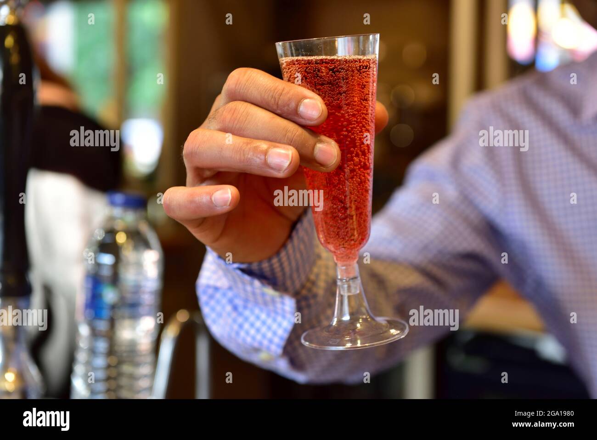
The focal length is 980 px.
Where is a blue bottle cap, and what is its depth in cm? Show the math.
Location: (126, 199)
Opposite edges: (108, 197), (145, 202)
Apparent size = √((145 - 108)² + (202 - 197)²) = 37 px
Actual size ≈ 2.8 cm
Distance from the camera = focal length · actual size / apparent size = 980 · 2.8 / 37 = 74.2 cm
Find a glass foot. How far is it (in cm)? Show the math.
Location: (356, 333)
Opposite edges: (301, 339), (407, 327)
Apparent size = √((407 - 301)² + (339 - 327)²) = 107 px
Actual size ≈ 5.7 cm
Distance from the camera = focal length · actual size / apparent size = 980 · 5.7 / 107 = 52.2 cm
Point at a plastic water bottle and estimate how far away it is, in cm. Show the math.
Location: (119, 305)
Opposite edges: (109, 397), (130, 194)
Apparent size = √((130 - 109)² + (397 - 194)²) = 204 px
Actual size ≈ 16.3 cm
Distance from the camera = focal length · actual size / apparent size = 980 · 16.3 / 204 = 78.3 cm
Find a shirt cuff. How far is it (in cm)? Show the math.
Location: (256, 294)
Opposite edges: (217, 339), (314, 228)
Apparent size = √((314 - 217)² + (339 - 228)²) = 147 px
Actual size ≈ 9.8 cm
Distance from the camera = focal length · actual size / apparent size = 980 · 9.8 / 147 = 65.3 cm
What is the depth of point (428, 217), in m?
0.92
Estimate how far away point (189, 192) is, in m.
0.52
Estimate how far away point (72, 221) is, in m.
0.98
